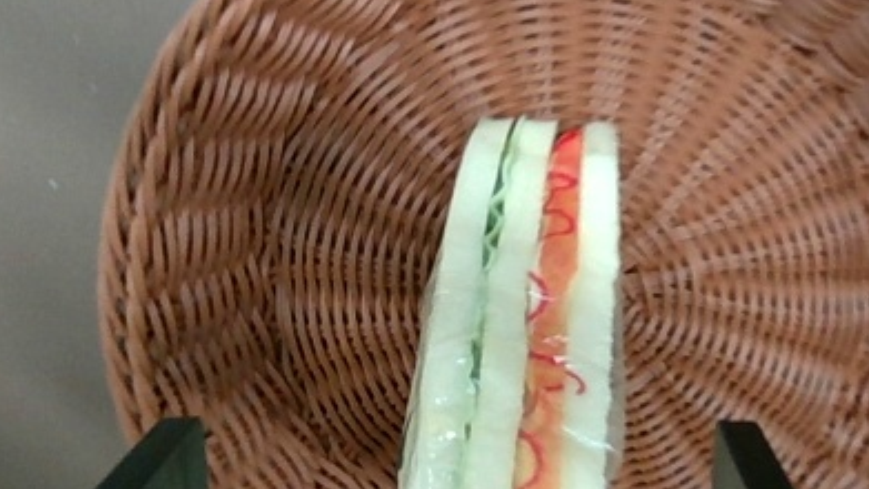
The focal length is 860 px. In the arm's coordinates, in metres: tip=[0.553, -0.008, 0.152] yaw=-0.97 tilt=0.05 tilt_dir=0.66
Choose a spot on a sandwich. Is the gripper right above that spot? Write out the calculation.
Sandwich: at (512, 378)
Spot straight below the gripper: (484, 323)
Offset right in the picture ≈ 0.007 m
Offset up in the picture ≈ -0.012 m
Picture right, in the arm's axes = (cos(yaw), sin(yaw)) = (cos(-0.97), sin(-0.97)) = (0.565, -0.825)
Picture up, in the arm's axes = (-sin(yaw), cos(yaw)) = (0.825, 0.565)
Move = offset right × picture right + offset up × picture up = 0.007 × (0.565, -0.825) + (-0.012) × (0.825, 0.565) = (-0.006, -0.013) m
New position = tip + move = (0.553, -0.008) + (-0.006, -0.013) = (0.547, -0.021) m
Length of the move = √((-0.006)² + (-0.013)²) = 0.014 m
Lined up (within 0.02 m)? 0.014 < 0.02, so yes
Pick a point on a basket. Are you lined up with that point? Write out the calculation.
Basket: at (816, 150)
Spot straight below the gripper: (484, 323)
Offset right in the picture ≈ 0.110 m
Offset up in the picture ≈ 0.039 m
Picture right, in the arm's axes = (cos(yaw), sin(yaw)) = (cos(-0.97), sin(-0.97)) = (0.565, -0.825)
Picture up, in the arm's axes = (-sin(yaw), cos(yaw)) = (0.825, 0.565)
Move = offset right × picture right + offset up × picture up = 0.110 × (0.565, -0.825) + 0.039 × (0.825, 0.565) = (0.094, -0.069) m
New position = tip + move = (0.553, -0.008) + (0.094, -0.069) = (0.647, -0.077) m
Length of the move = √(0.094² + (-0.069)²) = 0.117 m
Lined up (within 0.02 m)? 0.117 ≥ 0.02, so no
